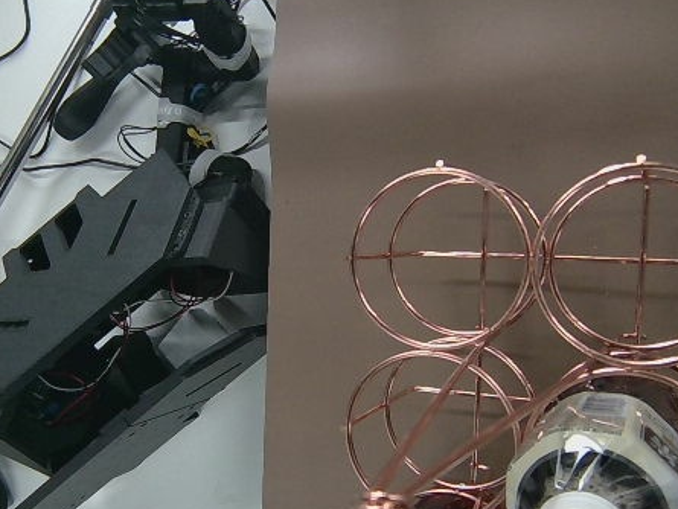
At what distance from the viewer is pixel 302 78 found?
519 mm

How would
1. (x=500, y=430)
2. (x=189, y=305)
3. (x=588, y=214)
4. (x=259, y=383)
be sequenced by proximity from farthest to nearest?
(x=259, y=383)
(x=189, y=305)
(x=588, y=214)
(x=500, y=430)

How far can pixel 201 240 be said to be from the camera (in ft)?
1.678

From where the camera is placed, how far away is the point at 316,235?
51.5 centimetres

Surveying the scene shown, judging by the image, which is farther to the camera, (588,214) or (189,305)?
(189,305)

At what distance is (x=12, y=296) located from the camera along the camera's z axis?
0.558 m

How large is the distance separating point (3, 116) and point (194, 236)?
0.369 m

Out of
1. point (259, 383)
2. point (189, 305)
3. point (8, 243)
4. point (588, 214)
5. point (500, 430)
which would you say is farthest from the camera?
point (8, 243)

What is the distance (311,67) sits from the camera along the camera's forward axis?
517mm

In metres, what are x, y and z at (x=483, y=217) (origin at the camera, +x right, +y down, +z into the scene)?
(0.095, -0.024, 0.474)

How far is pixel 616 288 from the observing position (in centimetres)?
44.5

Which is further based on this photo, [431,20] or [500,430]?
[431,20]

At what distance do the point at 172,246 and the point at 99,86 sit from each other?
240 millimetres

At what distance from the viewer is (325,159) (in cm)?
51.3

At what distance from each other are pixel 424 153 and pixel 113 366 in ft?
1.088

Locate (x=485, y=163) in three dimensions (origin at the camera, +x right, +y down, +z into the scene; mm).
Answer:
(95, -59, 474)

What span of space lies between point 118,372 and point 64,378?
0.045 m

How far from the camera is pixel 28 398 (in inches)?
22.75

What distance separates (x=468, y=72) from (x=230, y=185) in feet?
0.657

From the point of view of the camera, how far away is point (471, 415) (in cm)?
47.5

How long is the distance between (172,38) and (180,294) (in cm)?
21.5

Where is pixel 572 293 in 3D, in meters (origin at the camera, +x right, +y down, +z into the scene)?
(0.147, 0.025, 0.454)

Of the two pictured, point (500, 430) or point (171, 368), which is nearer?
point (500, 430)
